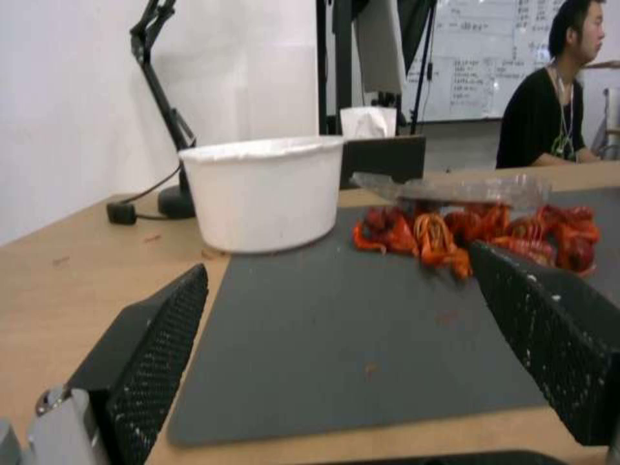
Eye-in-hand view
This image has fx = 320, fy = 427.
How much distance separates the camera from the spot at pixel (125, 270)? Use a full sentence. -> Looking through the camera, the spot at pixel (125, 270) is about 368 mm away.
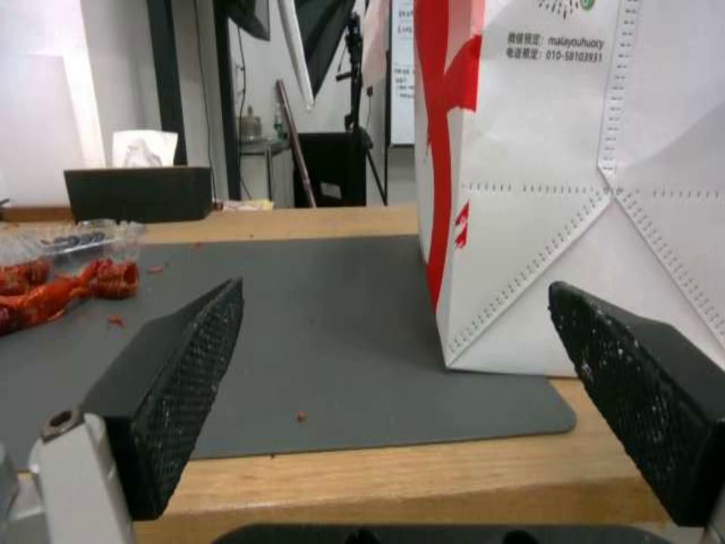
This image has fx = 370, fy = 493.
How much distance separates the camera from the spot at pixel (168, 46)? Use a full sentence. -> Looking through the camera, the spot at pixel (168, 46) is about 878 mm away.
